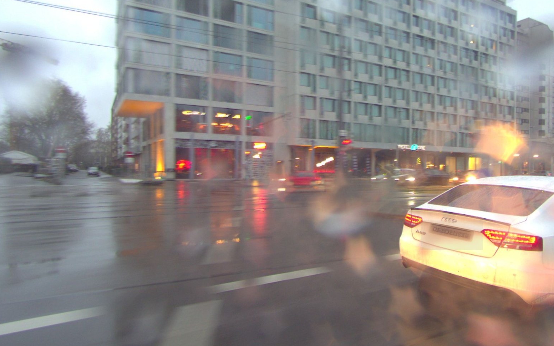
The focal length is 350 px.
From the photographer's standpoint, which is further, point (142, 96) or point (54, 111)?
point (142, 96)

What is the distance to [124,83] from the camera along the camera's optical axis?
37.2 m

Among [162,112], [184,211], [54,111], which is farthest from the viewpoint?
[162,112]

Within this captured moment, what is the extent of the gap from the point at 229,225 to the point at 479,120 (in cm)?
1091

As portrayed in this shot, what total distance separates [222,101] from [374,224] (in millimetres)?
39216

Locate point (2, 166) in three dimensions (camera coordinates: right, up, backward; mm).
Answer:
(-42861, 1013, -55735)

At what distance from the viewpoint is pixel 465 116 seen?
13.8 meters

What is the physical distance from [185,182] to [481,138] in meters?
27.6

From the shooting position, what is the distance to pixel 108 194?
108ft

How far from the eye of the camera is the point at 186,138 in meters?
39.7

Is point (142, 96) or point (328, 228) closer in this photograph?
point (328, 228)

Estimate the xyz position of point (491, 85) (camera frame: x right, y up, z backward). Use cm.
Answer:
(828, 323, -1330)

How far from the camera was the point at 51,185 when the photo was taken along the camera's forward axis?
3062cm

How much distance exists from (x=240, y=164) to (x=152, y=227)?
42.9 ft

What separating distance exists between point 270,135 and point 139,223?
1869 cm

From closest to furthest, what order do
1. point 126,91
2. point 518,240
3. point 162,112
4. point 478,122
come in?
point 518,240 → point 478,122 → point 126,91 → point 162,112

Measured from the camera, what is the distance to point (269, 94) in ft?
145

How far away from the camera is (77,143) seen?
31441 millimetres

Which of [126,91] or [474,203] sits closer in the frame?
[474,203]

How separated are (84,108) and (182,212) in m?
26.3

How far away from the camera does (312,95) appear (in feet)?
148

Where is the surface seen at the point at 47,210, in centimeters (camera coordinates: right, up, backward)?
(-1957, -307, -3045)

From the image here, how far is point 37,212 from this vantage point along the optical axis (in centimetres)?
3004
